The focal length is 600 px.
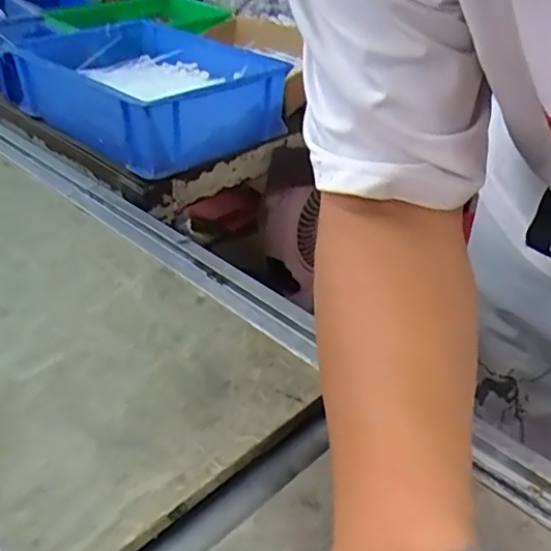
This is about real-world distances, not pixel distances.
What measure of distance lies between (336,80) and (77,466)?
259mm

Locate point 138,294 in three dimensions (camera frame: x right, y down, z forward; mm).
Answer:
(-108, 15, 470)

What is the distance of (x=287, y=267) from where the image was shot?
3.054ft

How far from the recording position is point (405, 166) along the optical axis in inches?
12.37

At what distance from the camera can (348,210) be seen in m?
0.321

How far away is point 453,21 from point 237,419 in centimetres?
24.9

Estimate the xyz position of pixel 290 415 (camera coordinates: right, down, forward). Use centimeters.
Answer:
(0.9, 8.7, 37.0)

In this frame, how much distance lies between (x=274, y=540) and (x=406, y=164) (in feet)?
0.675

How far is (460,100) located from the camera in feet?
1.011

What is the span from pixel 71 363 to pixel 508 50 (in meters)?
0.327

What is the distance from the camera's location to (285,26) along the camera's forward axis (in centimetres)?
93.3

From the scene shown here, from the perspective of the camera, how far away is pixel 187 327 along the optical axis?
44.3cm

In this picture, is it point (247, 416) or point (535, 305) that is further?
point (535, 305)

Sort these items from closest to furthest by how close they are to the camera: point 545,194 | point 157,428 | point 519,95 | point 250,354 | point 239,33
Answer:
point 519,95, point 157,428, point 250,354, point 545,194, point 239,33

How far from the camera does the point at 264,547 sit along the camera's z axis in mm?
303

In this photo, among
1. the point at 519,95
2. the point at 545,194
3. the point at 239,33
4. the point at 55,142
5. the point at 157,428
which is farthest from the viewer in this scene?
the point at 239,33

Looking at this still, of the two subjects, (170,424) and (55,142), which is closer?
(170,424)

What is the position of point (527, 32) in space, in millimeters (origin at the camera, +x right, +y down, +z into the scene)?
(111, -107, 263)

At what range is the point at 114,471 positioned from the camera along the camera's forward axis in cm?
34.0

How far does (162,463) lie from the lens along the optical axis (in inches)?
13.56

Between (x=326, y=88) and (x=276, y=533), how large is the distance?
234 millimetres

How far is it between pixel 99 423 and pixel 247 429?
0.302 feet

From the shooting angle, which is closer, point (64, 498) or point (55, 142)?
point (64, 498)
